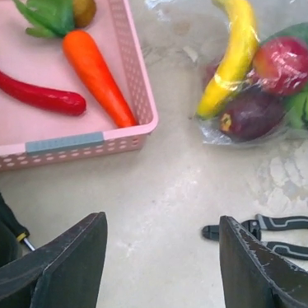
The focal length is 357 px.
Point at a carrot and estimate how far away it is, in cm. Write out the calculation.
Position in the image: (99, 74)
Edges: (86, 88), (111, 73)
Span in pixels = √((111 − 86)² + (88 − 73)²) = 29 px
Actual span ≈ 3.9 cm
Depth = focal length × actual span / span in pixels = 357 × 3.9 / 29 = 48.0 cm
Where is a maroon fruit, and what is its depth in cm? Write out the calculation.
Position in the image: (249, 113)
Edges: (228, 103), (275, 127)
Span in pixels = √((275 − 228)² + (127 − 103)²) = 53 px
Actual span ≈ 7.3 cm
Depth = focal length × actual span / span in pixels = 357 × 7.3 / 53 = 49.2 cm
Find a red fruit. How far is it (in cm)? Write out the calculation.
Position in the image: (281, 65)
Edges: (262, 86), (304, 44)
Span in pixels = √((304 − 262)² + (86 − 44)²) = 59 px
Actual span ≈ 7.3 cm
Depth = focal length × actual span / span in pixels = 357 × 7.3 / 59 = 44.2 cm
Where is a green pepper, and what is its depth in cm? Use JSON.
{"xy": [301, 33], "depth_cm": 47.6}
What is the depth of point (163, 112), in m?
0.505
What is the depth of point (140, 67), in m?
0.428
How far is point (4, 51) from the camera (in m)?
0.486
